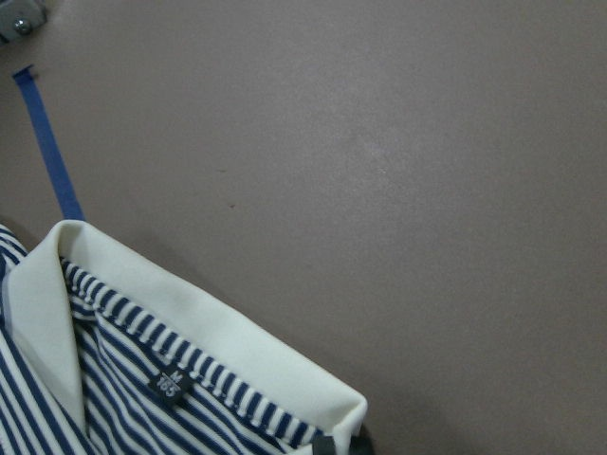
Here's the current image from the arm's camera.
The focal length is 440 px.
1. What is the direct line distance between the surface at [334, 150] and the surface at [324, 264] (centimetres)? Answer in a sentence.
The distance from the surface at [334, 150] to the surface at [324, 264] is 6.0 cm.
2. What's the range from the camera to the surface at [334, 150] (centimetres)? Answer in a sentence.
Looking through the camera, the surface at [334, 150] is about 21.9 cm away.
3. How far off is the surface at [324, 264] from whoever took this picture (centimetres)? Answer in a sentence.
From the lens, the surface at [324, 264] is about 19.7 cm away.
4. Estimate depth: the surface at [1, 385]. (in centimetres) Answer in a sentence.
From the viewpoint of this photo, the surface at [1, 385] is 18.3 cm away.
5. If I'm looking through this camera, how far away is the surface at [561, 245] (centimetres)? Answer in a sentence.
From the viewpoint of this photo, the surface at [561, 245] is 18.3 cm away.
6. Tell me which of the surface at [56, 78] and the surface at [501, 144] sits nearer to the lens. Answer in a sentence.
Checking the surface at [56, 78] against the surface at [501, 144], the one with less depth is the surface at [501, 144].
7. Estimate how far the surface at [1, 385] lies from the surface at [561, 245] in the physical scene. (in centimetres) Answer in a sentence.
The real-world distance between the surface at [561, 245] and the surface at [1, 385] is approximately 24.2 cm.
